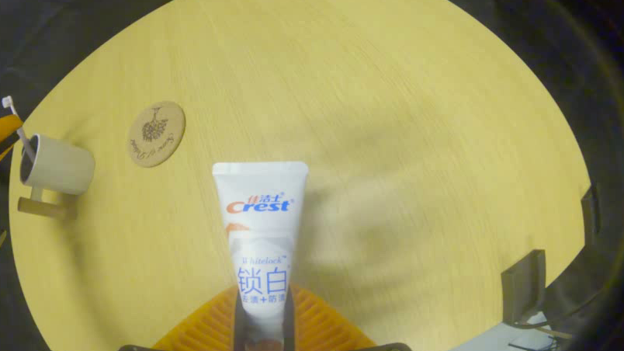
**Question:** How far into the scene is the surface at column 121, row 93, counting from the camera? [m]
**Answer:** Around 0.314 meters.

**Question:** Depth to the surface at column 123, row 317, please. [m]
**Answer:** Around 0.207 meters.

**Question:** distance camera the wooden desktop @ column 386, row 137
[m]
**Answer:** Around 0.237 meters.

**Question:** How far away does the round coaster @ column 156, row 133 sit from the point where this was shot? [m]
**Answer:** Around 0.268 meters.

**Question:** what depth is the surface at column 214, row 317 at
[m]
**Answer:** Around 0.095 meters.

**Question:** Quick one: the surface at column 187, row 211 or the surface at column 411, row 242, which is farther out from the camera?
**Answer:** The surface at column 187, row 211.

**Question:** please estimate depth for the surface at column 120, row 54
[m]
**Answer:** Around 0.366 meters.

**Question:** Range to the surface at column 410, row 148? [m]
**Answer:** Around 0.231 meters.

